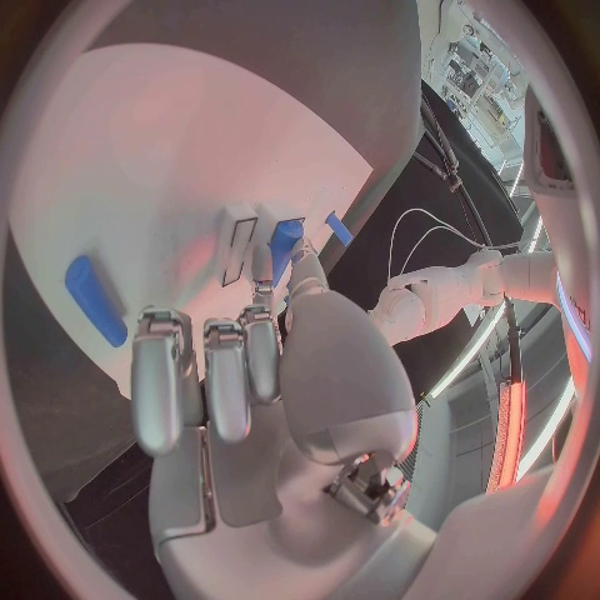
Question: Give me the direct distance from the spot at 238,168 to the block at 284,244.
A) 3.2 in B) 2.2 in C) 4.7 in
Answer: B

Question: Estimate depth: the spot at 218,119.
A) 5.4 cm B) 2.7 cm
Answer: A

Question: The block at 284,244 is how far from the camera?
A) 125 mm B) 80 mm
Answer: A

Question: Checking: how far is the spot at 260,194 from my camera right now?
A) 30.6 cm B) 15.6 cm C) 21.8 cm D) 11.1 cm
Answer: D

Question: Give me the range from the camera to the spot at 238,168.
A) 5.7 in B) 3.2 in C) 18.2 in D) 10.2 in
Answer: B

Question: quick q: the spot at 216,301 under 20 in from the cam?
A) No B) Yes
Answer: B

